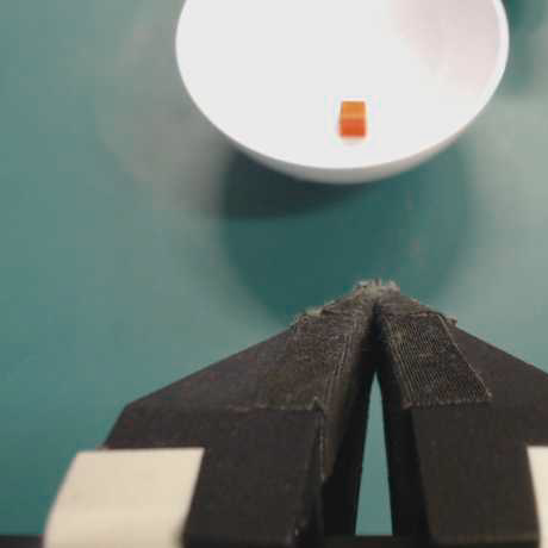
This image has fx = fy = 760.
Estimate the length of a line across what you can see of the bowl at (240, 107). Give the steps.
True span ≈ 13.1 cm
Edge pixels: (187, 91), (494, 91)
Apparent span = 494 - 187 = 307 px
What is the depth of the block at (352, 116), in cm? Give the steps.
True span ≈ 1.9 cm
Edge pixels: (352, 100), (352, 138)
Apparent span = 138 - 100 = 38 px
Distance = focal length × true span / apparent span = 760 × 1.9 / 38 = 38.0 cm
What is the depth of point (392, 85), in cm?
40.8
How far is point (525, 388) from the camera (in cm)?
8.7
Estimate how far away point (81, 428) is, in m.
0.32
